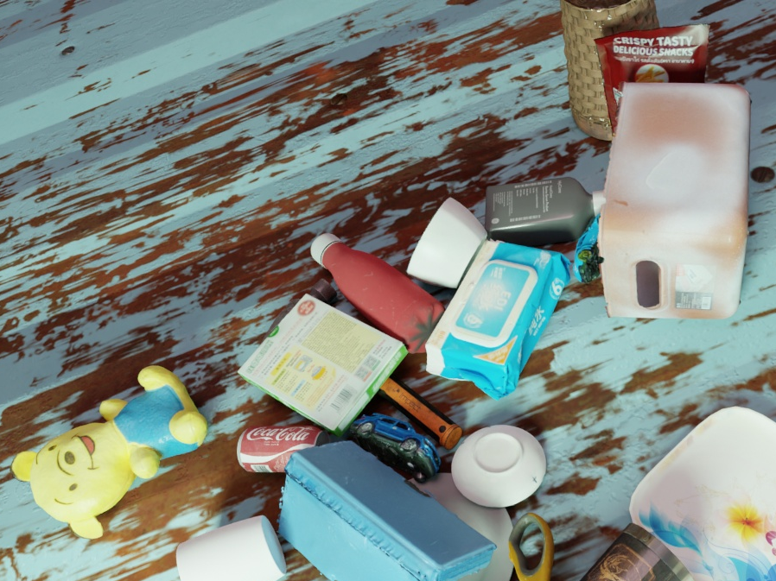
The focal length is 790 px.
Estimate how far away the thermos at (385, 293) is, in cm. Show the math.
Opposite edges: (313, 238), (431, 332)
Real size across the view ≈ 19.5 cm
Size in pixels = √((431 − 313)² + (332 − 238)²) = 151 px
Distance = focal length × real size / size in pixels = 790 × 19.5 / 151 = 102.0 cm
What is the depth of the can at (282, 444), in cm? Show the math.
Opposite edges: (238, 440), (330, 440)
Real size across the view ≈ 10.7 cm
Size in pixels = 330 − 238 = 92 px
Distance = focal length × real size / size in pixels = 790 × 10.7 / 92 = 91.9 cm
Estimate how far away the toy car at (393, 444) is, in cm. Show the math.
Opposite edges: (356, 419), (437, 474)
Real size across the view ≈ 11.0 cm
Size in pixels = √((437 − 356)² + (474 − 419)²) = 98 px
Distance = focal length × real size / size in pixels = 790 × 11.0 / 98 = 88.7 cm
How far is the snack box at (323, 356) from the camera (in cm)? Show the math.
Opposite edges: (272, 329), (375, 394)
Real size across the view ≈ 14.6 cm
Size in pixels = √((375 − 272)² + (394 − 329)²) = 122 px
Distance = focal length × real size / size in pixels = 790 × 14.6 / 122 = 94.5 cm
